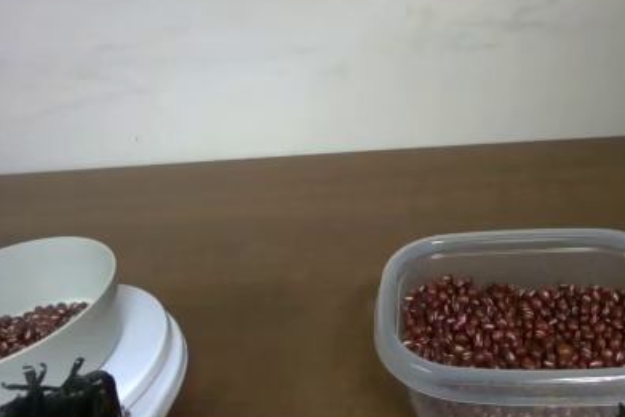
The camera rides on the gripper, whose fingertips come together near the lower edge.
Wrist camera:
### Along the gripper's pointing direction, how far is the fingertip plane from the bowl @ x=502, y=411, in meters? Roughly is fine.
About 0.11 meters, forward only.

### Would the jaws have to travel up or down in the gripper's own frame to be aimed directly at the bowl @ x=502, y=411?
Move the gripper down.

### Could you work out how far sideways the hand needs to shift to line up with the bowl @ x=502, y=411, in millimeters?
Approximately 58 millimeters right.

